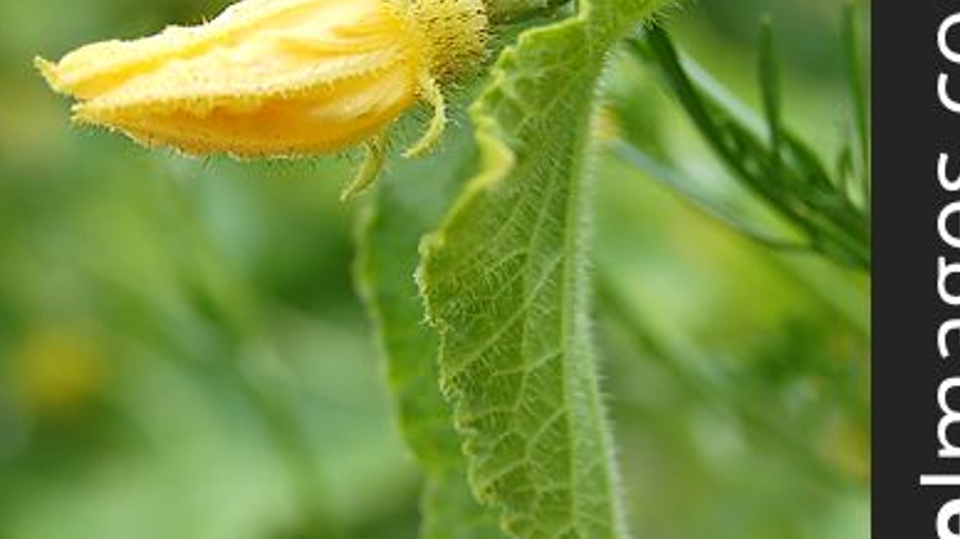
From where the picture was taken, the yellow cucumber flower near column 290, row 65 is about 28.6 centimetres away.
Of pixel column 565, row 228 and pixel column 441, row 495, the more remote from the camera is pixel column 441, row 495.
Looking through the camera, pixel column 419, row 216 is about 35.3 centimetres away.
